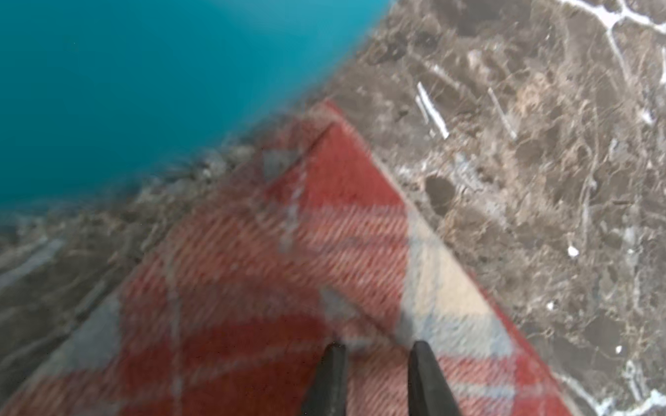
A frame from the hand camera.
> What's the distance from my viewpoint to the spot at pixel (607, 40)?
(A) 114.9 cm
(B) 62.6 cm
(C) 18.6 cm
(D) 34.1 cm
C
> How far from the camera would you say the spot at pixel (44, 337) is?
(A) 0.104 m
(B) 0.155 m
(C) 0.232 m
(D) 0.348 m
A
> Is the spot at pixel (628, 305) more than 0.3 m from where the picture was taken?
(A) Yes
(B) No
B
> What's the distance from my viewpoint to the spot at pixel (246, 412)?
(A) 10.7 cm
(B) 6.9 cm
A
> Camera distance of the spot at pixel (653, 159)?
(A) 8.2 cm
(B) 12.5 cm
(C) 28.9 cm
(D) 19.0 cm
D
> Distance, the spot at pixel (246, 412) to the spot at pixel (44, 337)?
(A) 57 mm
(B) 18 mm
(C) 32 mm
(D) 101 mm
A
